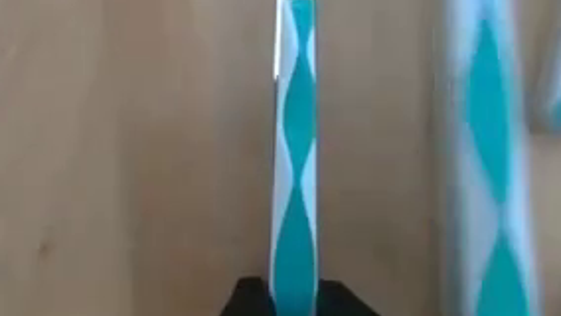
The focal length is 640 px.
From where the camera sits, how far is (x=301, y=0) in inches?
4.09

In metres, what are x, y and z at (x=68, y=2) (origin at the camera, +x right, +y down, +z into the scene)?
(-0.035, -0.025, 0.104)

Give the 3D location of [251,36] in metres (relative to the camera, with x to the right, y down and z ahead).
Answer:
(-0.005, -0.019, 0.104)

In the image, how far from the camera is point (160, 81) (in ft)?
0.342

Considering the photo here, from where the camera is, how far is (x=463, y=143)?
0.101 meters

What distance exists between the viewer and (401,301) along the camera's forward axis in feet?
0.342

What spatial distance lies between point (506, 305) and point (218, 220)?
47 millimetres

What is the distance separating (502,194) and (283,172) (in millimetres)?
34

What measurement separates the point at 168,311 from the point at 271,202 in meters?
0.025

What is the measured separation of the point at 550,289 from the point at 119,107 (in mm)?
75

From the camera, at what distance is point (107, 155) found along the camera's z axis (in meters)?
0.105

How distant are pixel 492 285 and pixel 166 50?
6.3 cm

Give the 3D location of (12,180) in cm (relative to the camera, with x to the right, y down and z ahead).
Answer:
(-4.5, 0.4, 10.5)

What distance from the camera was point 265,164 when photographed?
0.104 meters

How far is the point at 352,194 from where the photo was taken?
4.11 inches

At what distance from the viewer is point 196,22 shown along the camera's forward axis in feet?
0.342

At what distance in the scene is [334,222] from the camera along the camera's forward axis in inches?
4.11
